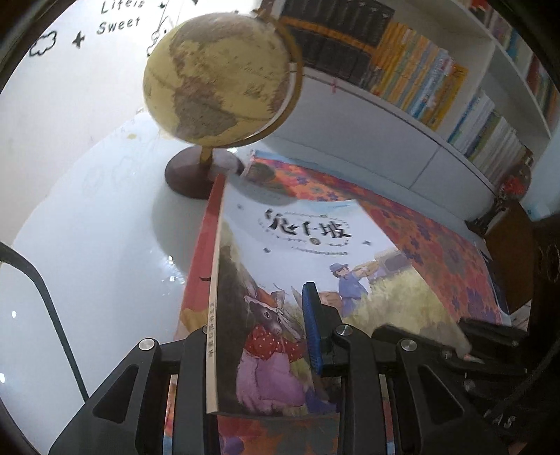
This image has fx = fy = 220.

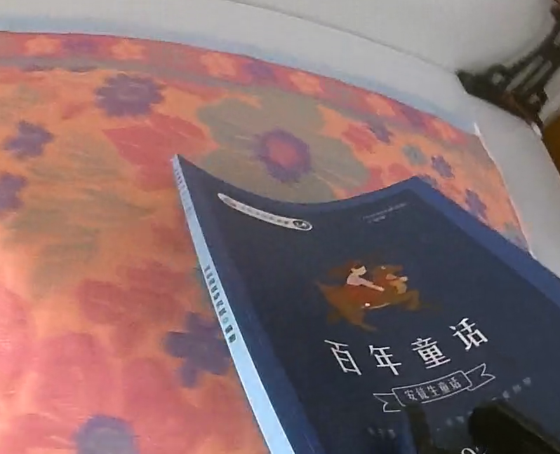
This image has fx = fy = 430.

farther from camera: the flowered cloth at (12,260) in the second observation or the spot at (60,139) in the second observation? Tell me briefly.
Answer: The spot at (60,139) in the second observation lies farther out.
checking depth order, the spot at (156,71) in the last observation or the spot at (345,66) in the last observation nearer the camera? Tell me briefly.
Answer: Looks like the spot at (156,71) in the last observation.
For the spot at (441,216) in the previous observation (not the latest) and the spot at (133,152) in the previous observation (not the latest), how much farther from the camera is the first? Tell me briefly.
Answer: Roughly 7.4 inches farther from the camera.
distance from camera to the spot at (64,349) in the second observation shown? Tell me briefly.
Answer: The camera is 6.4 inches from the spot at (64,349) in the second observation shown.
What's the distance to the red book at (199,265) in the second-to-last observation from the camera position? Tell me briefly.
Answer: About 6.1 inches.
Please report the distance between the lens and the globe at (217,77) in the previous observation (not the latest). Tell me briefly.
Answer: The depth is 6.0 inches.
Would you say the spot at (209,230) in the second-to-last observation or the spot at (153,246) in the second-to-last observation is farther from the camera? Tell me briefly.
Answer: The spot at (153,246) in the second-to-last observation is the farther one.
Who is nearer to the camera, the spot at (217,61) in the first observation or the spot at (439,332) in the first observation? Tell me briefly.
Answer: Closer: the spot at (439,332) in the first observation
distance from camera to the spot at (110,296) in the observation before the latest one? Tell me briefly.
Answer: About 6.9 inches.
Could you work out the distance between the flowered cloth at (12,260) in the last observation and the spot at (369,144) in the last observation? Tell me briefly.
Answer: It's about 9.6 inches.
